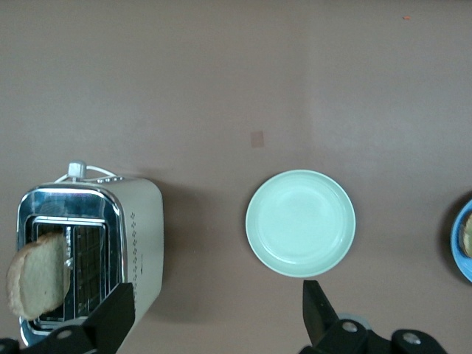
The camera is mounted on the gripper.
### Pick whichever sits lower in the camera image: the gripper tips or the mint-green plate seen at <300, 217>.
The gripper tips.

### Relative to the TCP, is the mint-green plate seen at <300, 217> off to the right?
Yes.

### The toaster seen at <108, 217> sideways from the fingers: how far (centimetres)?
16.2 centimetres left.

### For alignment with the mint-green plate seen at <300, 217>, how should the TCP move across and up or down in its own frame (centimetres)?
12.7 centimetres right, then 4.2 centimetres down.

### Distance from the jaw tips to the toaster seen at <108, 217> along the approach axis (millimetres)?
214 millimetres.

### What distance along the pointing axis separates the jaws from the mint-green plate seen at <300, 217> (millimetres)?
374 millimetres.

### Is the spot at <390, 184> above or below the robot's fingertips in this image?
Above.

